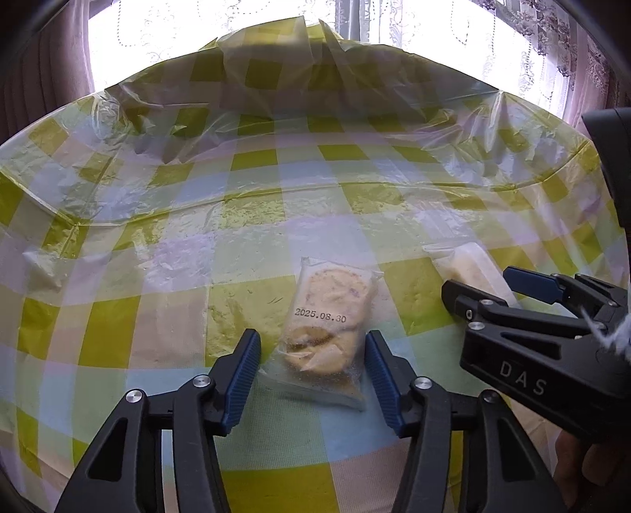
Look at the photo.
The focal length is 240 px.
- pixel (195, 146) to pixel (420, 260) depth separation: 0.13 metres
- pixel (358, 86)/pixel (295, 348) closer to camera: pixel (295, 348)
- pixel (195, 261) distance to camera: 0.16 metres
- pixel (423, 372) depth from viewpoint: 0.11 metres
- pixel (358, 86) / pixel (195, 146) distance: 0.29 metres
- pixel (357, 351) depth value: 0.11 metres
